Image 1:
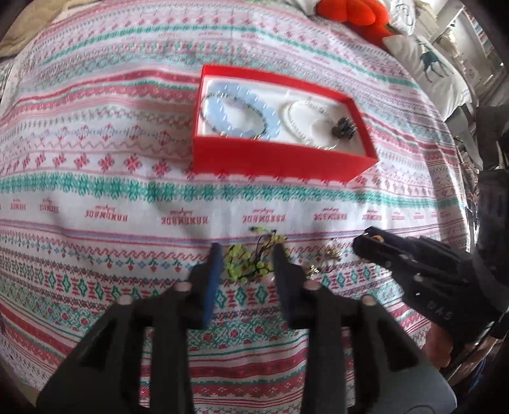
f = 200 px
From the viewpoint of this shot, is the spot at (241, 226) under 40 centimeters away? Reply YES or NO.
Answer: YES
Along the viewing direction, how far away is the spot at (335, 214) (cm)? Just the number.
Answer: 18.6
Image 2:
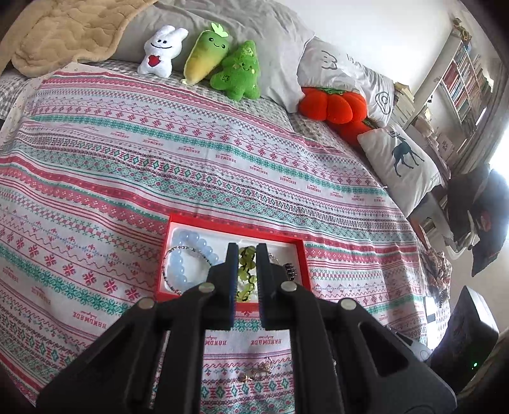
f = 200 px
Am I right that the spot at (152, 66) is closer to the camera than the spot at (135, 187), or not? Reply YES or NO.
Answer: NO
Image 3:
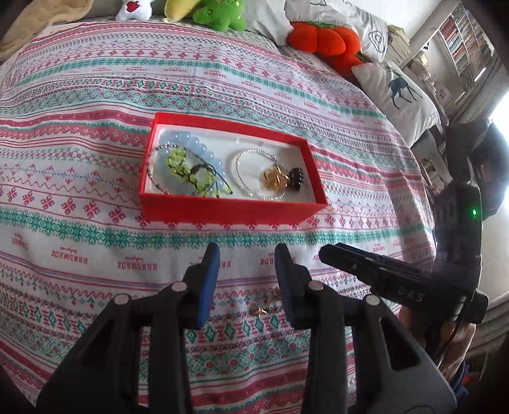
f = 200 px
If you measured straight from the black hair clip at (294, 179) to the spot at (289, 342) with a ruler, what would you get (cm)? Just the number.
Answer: 16.9
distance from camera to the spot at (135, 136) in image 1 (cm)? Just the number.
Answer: 15.5
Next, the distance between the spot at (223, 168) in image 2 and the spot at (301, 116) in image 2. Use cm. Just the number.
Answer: 55.8
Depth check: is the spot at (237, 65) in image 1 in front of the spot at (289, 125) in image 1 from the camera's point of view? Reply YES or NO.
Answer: NO
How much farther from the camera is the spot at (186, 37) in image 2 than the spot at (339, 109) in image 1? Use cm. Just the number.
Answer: 23.4
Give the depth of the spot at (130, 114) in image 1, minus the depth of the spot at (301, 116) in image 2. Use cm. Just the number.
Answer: -57.7
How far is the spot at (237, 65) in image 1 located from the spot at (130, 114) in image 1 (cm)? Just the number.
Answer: 14.7
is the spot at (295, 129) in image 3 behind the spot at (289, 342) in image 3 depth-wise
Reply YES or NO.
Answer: YES
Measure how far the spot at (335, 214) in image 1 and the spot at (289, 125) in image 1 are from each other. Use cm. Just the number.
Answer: 10.0
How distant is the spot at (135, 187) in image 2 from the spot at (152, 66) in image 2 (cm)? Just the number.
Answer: 42.6
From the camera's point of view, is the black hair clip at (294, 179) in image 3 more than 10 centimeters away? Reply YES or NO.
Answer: YES
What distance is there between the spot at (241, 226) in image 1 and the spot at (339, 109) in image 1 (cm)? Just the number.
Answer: 17.5
